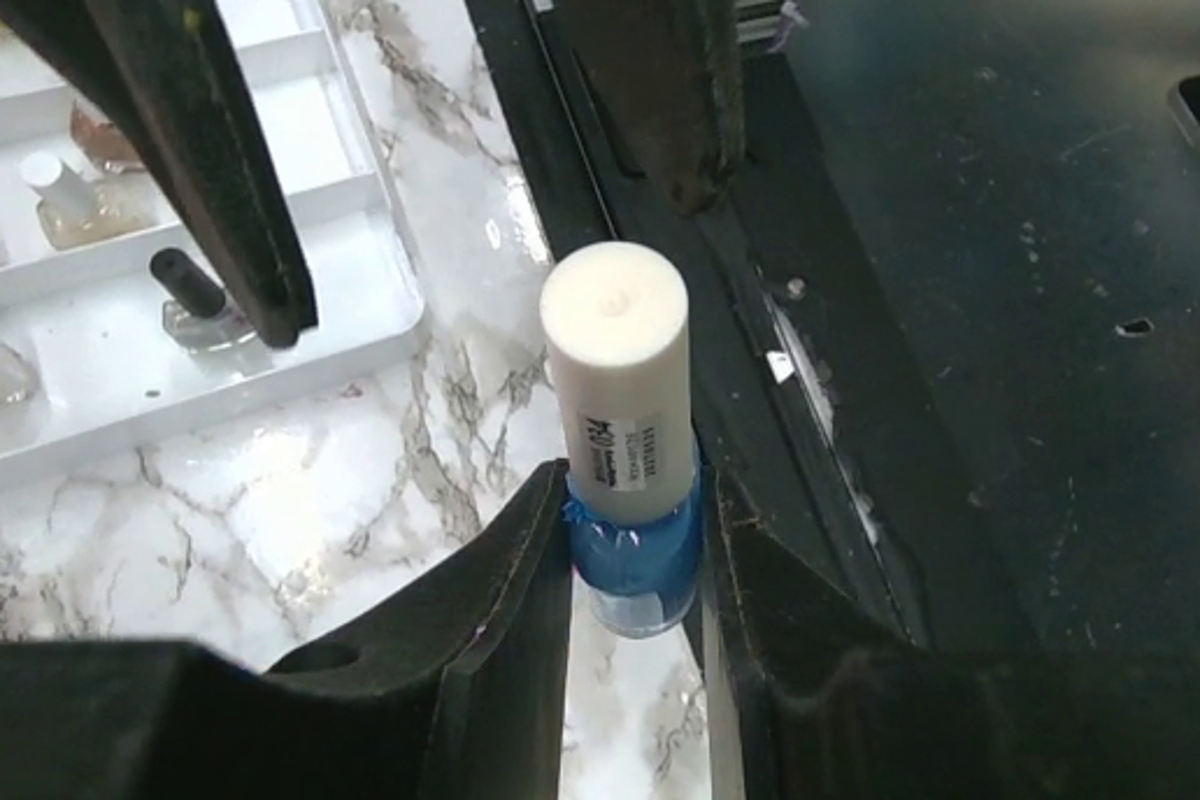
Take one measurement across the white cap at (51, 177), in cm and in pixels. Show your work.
True size: about 3.4 cm
Edges: (26, 156), (95, 215)
Apparent size = sqrt((95 - 26)^2 + (215 - 156)^2) = 91 px
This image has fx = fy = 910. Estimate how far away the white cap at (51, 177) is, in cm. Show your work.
Distance from the camera = focal length * true size / apparent size = 910 * 3.4 / 91 = 34.0 cm
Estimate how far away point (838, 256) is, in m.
0.483
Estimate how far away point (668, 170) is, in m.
0.102
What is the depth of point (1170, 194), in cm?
53.9
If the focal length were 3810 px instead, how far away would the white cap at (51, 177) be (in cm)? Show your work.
Distance from the camera = focal length * true size / apparent size = 3810 * 3.4 / 91 = 142.4 cm
